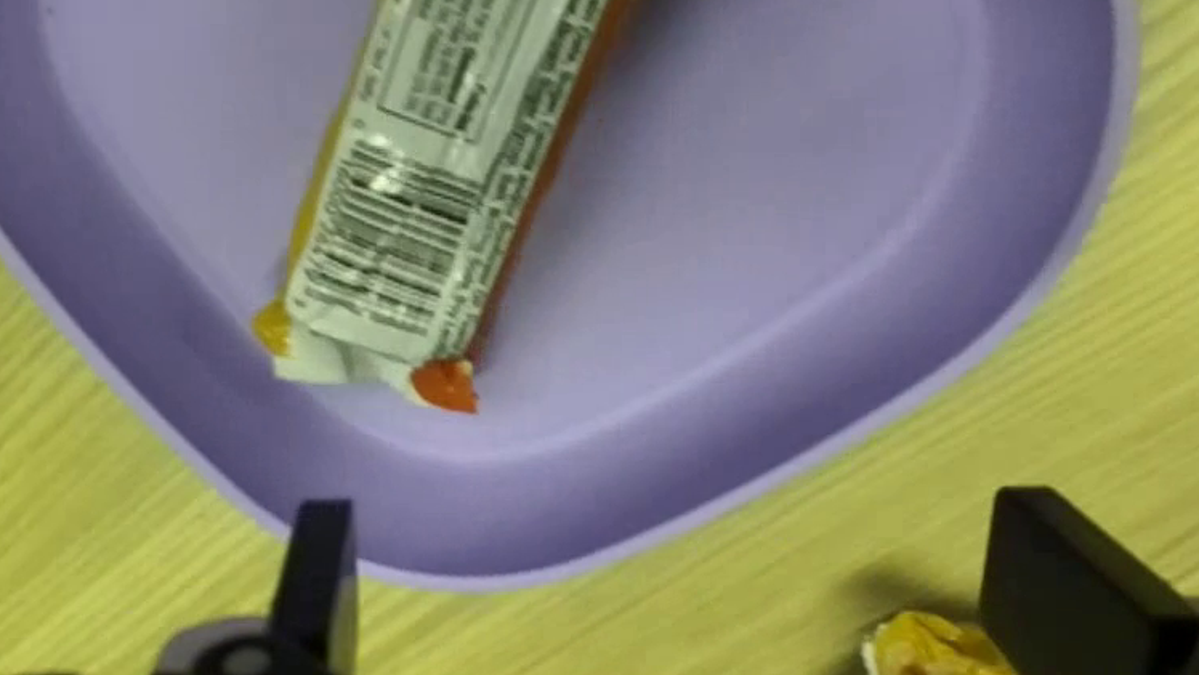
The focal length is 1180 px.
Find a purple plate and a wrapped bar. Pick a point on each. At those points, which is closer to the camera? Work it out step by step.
Purple plate: at (792, 164), depth ≈ 22.4 cm
Wrapped bar: at (467, 116), depth ≈ 19.8 cm
Comparison: 19.8 < 22.4
Answer: wrapped bar
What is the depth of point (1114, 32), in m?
0.18
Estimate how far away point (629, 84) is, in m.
0.22
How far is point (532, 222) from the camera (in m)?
0.23
